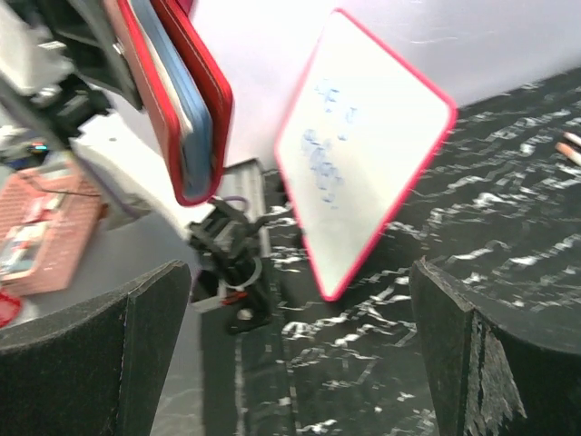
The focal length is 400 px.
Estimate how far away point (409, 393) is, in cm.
45.6
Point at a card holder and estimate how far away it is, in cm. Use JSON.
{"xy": [196, 140], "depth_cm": 13.4}
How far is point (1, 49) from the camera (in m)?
0.41
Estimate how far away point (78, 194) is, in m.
0.84
